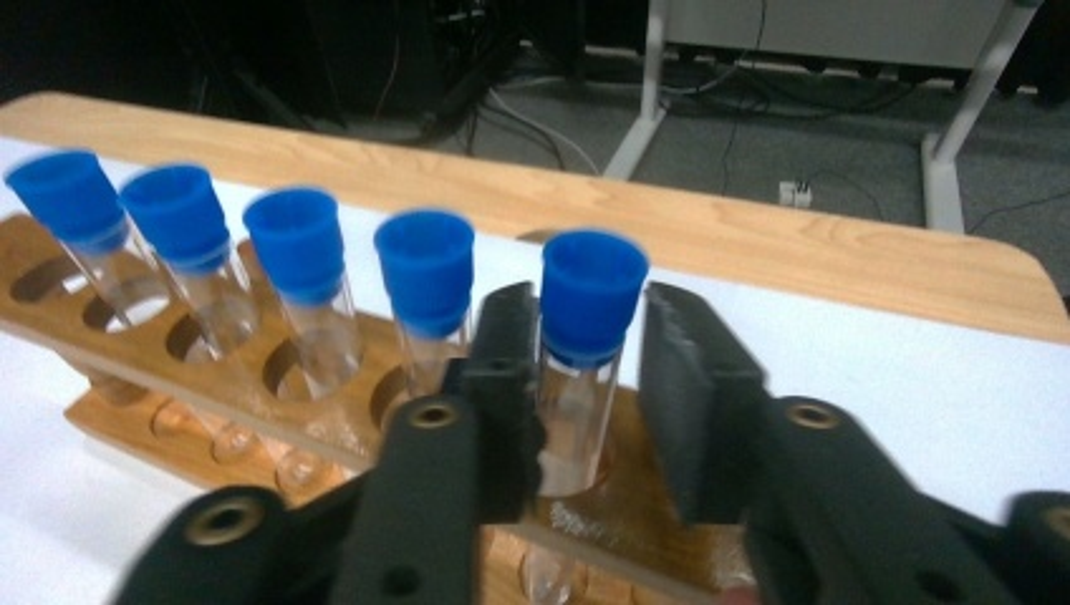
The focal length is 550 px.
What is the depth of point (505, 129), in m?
1.69
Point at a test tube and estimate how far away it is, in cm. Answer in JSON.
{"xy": [596, 265], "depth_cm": 7.8}
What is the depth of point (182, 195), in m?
0.11
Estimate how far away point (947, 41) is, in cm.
125.9
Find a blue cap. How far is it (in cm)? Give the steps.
Location: (425, 238)
Endpoints: (384, 273), (473, 273)
Apparent span = 473 - 384 = 89 px
True span ≈ 1.4 cm
Distance = focal length · true span / apparent span = 550 · 1.4 / 89 = 8.7 cm
